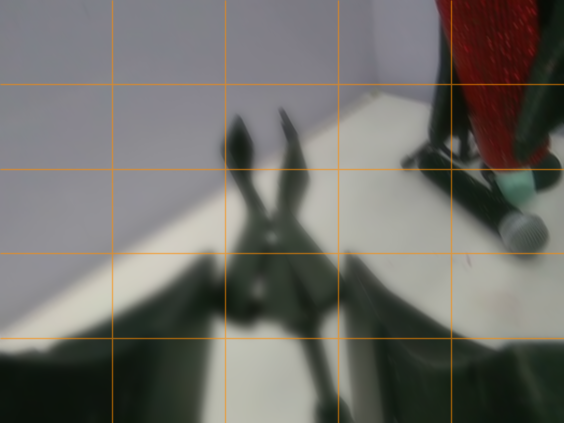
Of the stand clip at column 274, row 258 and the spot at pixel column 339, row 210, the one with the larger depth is the spot at pixel column 339, row 210.
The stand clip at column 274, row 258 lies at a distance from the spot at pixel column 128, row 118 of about 51.4cm.
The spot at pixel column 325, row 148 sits 77.8cm from the camera.
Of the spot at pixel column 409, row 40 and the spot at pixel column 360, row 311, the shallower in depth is the spot at pixel column 360, row 311.
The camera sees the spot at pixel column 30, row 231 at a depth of 55.9cm.
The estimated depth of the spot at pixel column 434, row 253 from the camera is 53.0cm.
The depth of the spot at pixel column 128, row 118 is 59.1cm.
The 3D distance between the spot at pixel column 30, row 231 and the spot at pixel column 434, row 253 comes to 52.5cm.
